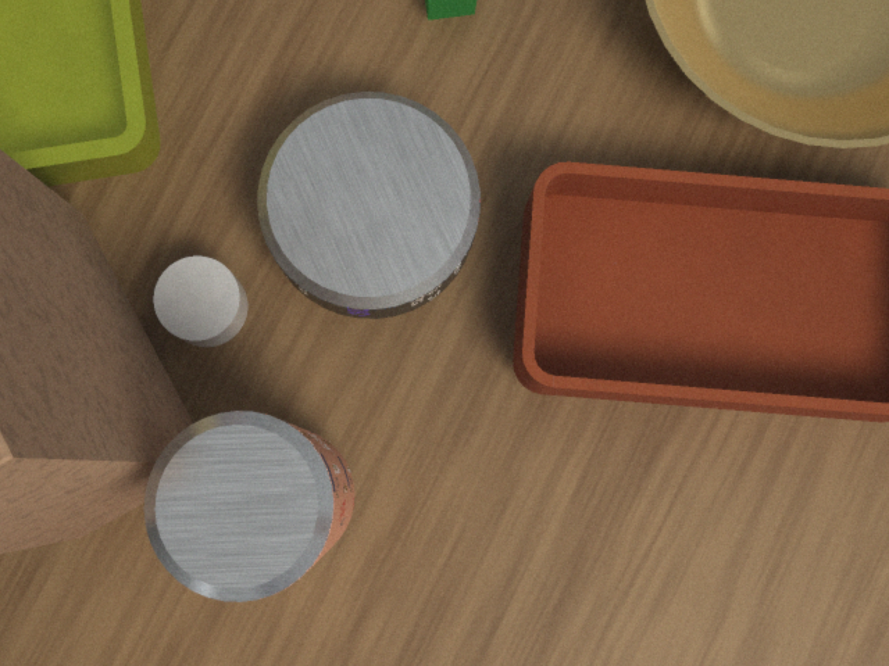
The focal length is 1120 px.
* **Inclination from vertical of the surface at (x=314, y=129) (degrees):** 90
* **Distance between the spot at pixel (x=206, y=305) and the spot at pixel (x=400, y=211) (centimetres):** 8.3
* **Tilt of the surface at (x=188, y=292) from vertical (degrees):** 90
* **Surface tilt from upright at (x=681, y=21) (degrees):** 45
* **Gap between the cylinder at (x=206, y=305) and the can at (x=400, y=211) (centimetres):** 1.7
